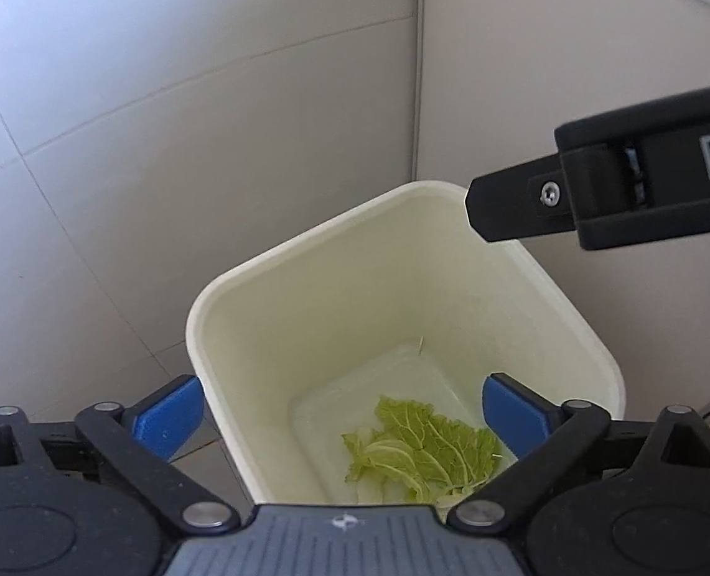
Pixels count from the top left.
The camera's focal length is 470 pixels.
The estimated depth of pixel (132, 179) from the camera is 0.349 m.
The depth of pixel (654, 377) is 0.340 m.
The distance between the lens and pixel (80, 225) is 0.345 m.
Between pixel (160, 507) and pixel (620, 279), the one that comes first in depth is pixel (160, 507).
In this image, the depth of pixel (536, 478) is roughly 0.064 m.
